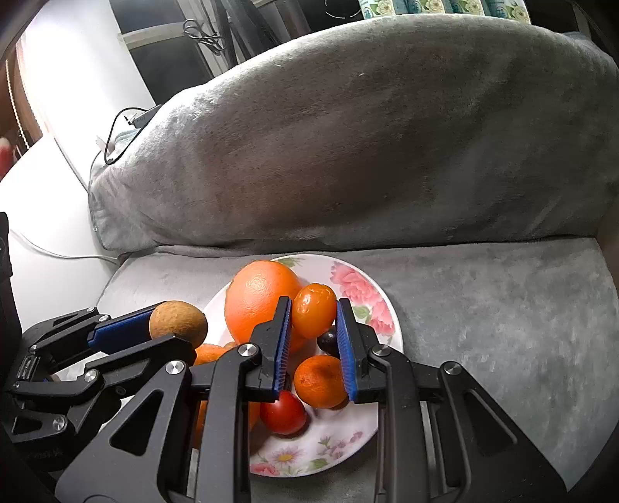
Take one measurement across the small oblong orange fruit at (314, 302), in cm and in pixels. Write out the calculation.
Real span: about 2.9 cm
Opposite edges: (313, 339), (315, 283)
Span in the image = sqrt((315 - 313)^2 + (339 - 283)^2) = 56 px
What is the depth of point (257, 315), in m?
0.15
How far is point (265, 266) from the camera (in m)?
0.17
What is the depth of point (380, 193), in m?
0.19
